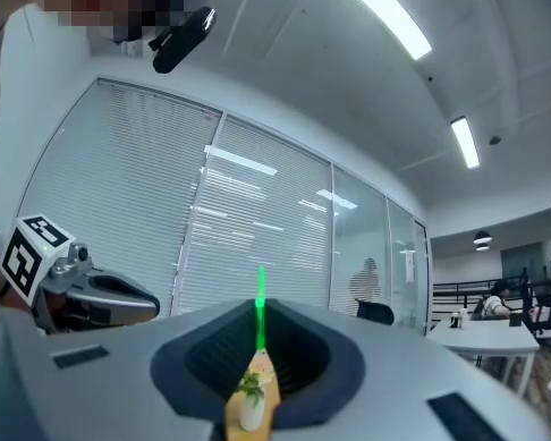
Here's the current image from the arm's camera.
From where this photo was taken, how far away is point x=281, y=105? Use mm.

1462 mm

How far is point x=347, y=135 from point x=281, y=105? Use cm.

96.0 cm

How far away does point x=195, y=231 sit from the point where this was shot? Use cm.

89.0 cm

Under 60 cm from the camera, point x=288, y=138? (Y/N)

N

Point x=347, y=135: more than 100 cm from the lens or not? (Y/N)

Y

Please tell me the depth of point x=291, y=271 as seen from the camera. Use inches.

45.8 in

